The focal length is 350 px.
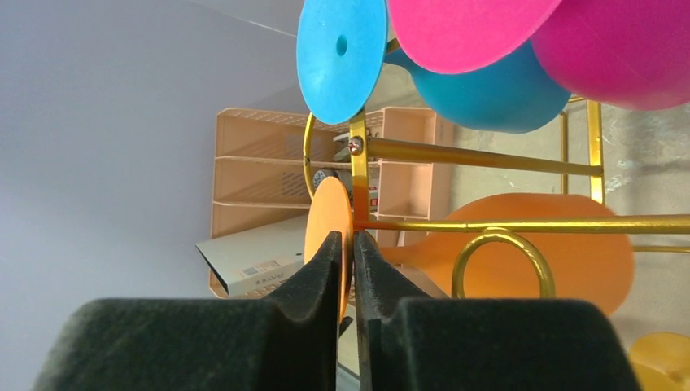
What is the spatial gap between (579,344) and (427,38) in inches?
4.47

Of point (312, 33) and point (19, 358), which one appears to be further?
point (19, 358)

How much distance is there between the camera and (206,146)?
68.0cm

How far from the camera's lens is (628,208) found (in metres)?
0.352

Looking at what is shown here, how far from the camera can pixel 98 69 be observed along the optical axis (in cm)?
58.3

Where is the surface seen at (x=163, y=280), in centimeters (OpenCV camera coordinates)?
(-34.1, 14.4, 63.5)

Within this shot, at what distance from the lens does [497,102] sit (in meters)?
0.219

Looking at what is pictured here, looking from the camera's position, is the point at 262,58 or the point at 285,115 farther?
the point at 262,58

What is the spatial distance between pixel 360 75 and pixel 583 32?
93 mm

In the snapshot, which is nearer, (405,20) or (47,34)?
(405,20)

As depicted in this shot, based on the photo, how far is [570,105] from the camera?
1.312 feet

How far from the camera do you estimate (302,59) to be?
0.191 meters

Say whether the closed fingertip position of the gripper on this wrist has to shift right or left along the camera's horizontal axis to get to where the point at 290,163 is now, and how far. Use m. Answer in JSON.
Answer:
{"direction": "left", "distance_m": 0.118}

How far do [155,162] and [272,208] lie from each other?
225 mm

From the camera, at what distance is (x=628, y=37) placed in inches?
5.50

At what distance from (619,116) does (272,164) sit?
545mm

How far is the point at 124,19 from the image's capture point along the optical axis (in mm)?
604

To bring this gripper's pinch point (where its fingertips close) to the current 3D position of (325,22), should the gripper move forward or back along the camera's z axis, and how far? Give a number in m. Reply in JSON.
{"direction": "forward", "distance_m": 0.026}

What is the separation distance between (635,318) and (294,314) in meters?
0.416

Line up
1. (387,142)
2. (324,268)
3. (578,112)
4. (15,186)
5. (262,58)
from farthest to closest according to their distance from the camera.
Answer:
1. (262,58)
2. (15,186)
3. (578,112)
4. (387,142)
5. (324,268)

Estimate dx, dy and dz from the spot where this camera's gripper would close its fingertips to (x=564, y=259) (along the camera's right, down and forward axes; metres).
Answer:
(0.107, 0.014, 0.023)

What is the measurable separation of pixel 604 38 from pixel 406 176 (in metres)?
0.427

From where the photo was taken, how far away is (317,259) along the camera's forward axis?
0.109 meters

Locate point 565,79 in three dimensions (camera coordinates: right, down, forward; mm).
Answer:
(107, -61, 176)

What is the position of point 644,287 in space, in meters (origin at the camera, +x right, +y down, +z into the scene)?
(0.286, 0.084, 0.341)

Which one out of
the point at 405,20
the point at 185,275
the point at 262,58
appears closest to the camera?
the point at 405,20

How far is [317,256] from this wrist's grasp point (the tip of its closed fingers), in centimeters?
3.9
